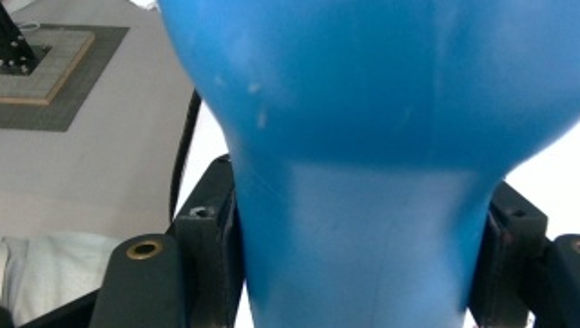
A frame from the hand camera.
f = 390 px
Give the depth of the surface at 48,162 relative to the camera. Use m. 1.192
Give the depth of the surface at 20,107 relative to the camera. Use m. 1.340
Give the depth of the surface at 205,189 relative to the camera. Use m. 0.087
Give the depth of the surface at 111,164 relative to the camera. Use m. 1.184
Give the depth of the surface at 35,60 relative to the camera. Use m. 1.456
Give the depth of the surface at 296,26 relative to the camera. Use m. 0.043
